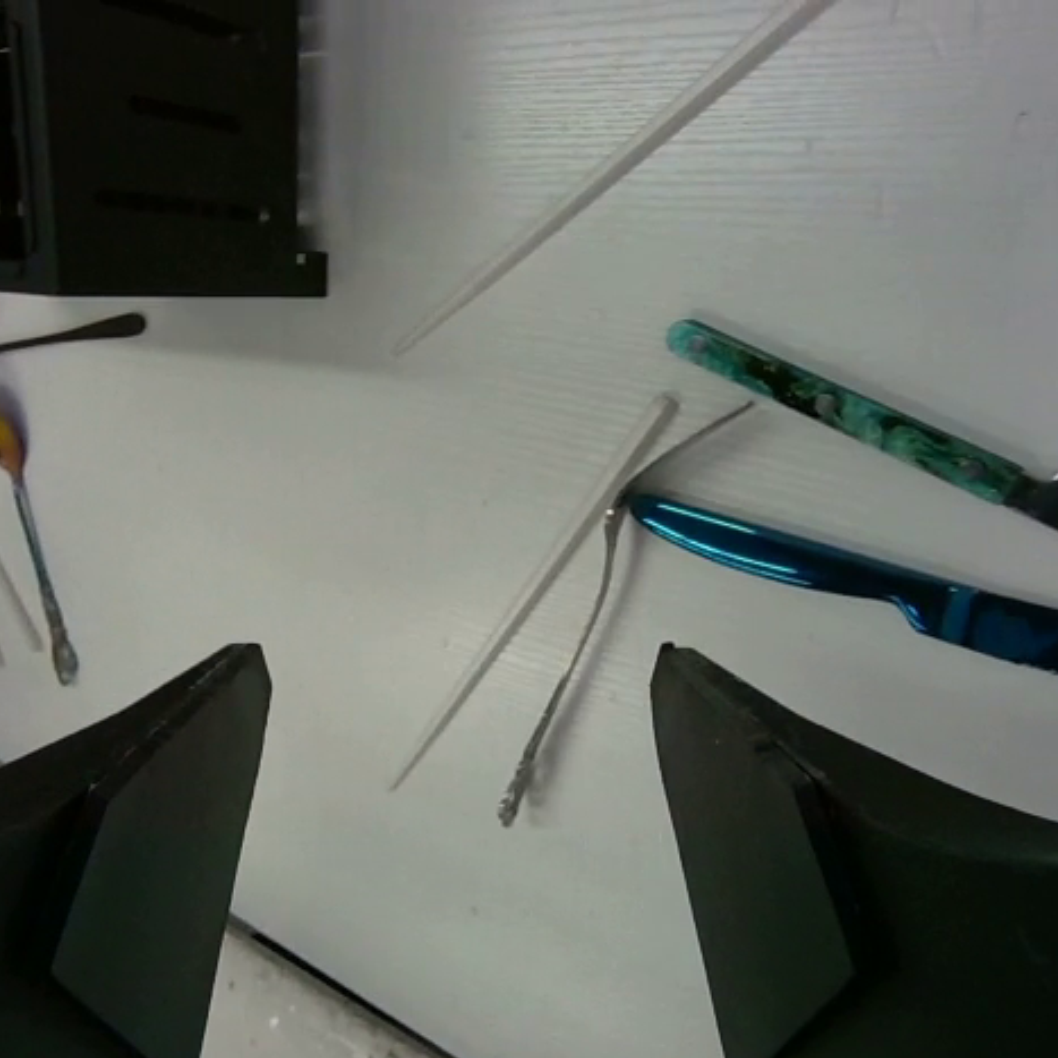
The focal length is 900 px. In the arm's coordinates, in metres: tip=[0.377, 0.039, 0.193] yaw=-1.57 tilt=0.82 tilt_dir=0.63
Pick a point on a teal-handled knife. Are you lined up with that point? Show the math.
Teal-handled knife: pixel (848, 417)
Going straight down, the gripper lands at: (761, 496)
Gap right in the picture ≈ 0.027 m
Gap up in the picture ≈ 0.028 m
Picture right, in the arm's axes = (cos(yaw), sin(yaw)) = (cos(-1.57), sin(-1.57)) = (0.001, -1.000)
Picture up, in the arm's axes = (-sin(yaw), cos(yaw)) = (1.000, 0.001)
Move = gap right · picture right + gap up · picture up = 0.027 · (0.001, -1.000) + 0.028 · (1.000, 0.001) = (0.028, -0.027) m
Target = tip + move = (0.377, 0.039) + (0.028, -0.027) = (0.405, 0.012) m
Distance to move = √(0.028² + (-0.027)²) = 0.039 m
Lined up (within 0.02 m)? 0.039 ≥ 0.02, so no
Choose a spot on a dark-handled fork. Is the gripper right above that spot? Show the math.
Dark-handled fork: pixel (55, 340)
Going straight down, the gripper lands at: (761, 496)
Gap right in the picture ≈ -0.397 m
Gap up in the picture ≈ 0.055 m
Picture right, in the arm's axes = (cos(yaw), sin(yaw)) = (cos(-1.57), sin(-1.57)) = (0.001, -1.000)
Picture up, in the arm's axes = (-sin(yaw), cos(yaw)) = (1.000, 0.001)
Move = gap right · picture right + gap up · picture up = -0.397 · (0.001, -1.000) + 0.055 · (1.000, 0.001) = (0.055, 0.397) m
Target = tip + move = (0.377, 0.039) + (0.055, 0.397) = (0.432, 0.436) m
Distance to move = √(0.055² + 0.397²) = 0.401 m
Lined up (within 0.02 m)? 0.401 ≥ 0.02, so no
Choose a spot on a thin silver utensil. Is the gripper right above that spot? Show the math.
Thin silver utensil: pixel (572, 667)
Going straight down, the gripper lands at: (761, 496)
Gap right in the picture ≈ -0.068 m
Gap up in the picture ≈ -0.074 m
Picture right, in the arm's axes = (cos(yaw), sin(yaw)) = (cos(-1.57), sin(-1.57)) = (0.001, -1.000)
Picture up, in the arm's axes = (-sin(yaw), cos(yaw)) = (1.000, 0.001)
Move = gap right · picture right + gap up · picture up = -0.068 · (0.001, -1.000) + (-0.074) · (1.000, 0.001) = (-0.074, 0.068) m
Target = tip + move = (0.377, 0.039) + (-0.074, 0.068) = (0.303, 0.107) m
Distance to move = √((-0.074)² + 0.068²) = 0.100 m
Lined up (within 0.02 m)? 0.100 ≥ 0.02, so no
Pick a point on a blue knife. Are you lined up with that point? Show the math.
Blue knife: pixel (871, 585)
Going straight down, the gripper lands at: (761, 496)
Gap right in the picture ≈ 0.037 m
Gap up in the picture ≈ -0.026 m
Picture right, in the arm's axes = (cos(yaw), sin(yaw)) = (cos(-1.57), sin(-1.57)) = (0.001, -1.000)
Picture up, in the arm's axes = (-sin(yaw), cos(yaw)) = (1.000, 0.001)
Move = gap right · picture right + gap up · picture up = 0.037 · (0.001, -1.000) + (-0.026) · (1.000, 0.001) = (-0.026, -0.037) m
Target = tip + move = (0.377, 0.039) + (-0.026, -0.037) = (0.351, 0.002) m
Distance to move = √((-0.026)² + (-0.037)²) = 0.045 m
Lined up (within 0.02 m)? 0.045 ≥ 0.02, so no
